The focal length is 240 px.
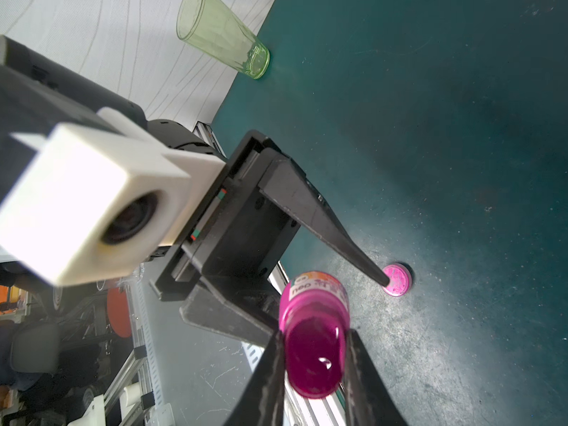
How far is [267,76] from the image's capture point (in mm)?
466

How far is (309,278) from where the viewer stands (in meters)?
0.11

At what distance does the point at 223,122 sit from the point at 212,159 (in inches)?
18.44

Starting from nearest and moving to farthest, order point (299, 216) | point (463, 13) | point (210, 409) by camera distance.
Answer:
1. point (299, 216)
2. point (463, 13)
3. point (210, 409)

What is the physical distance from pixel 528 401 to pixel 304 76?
0.46 m

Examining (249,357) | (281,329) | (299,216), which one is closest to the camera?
(281,329)

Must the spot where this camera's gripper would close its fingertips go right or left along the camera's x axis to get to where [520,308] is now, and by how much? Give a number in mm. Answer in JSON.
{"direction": "right", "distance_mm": 197}

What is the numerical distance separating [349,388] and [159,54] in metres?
0.59

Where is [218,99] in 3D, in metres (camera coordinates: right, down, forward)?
(-0.150, -0.250, 0.580)

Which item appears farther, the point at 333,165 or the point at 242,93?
the point at 242,93

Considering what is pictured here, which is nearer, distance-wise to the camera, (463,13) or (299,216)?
(299,216)

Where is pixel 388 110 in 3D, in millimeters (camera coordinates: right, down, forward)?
(136, -123, 291)

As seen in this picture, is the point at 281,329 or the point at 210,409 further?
the point at 210,409

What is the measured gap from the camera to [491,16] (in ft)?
0.73

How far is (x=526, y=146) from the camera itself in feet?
0.65

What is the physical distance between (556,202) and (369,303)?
0.20 metres

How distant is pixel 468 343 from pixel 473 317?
0.02 metres

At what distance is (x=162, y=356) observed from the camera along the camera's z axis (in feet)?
2.06

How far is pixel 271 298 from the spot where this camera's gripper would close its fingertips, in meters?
0.06

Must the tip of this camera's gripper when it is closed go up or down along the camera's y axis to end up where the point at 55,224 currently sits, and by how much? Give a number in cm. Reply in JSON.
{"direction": "up", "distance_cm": 4.6}

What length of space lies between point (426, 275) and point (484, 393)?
0.343 ft

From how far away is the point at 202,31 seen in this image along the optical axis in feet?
1.22

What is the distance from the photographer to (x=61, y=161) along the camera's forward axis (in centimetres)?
6.1

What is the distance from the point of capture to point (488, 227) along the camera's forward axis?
211 millimetres

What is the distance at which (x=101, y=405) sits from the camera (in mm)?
745

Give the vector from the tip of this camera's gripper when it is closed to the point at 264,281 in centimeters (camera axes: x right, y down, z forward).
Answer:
(-2.3, -0.6, 6.7)

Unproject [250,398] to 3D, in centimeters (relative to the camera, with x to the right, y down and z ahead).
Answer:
(-0.9, 4.8, 6.9)
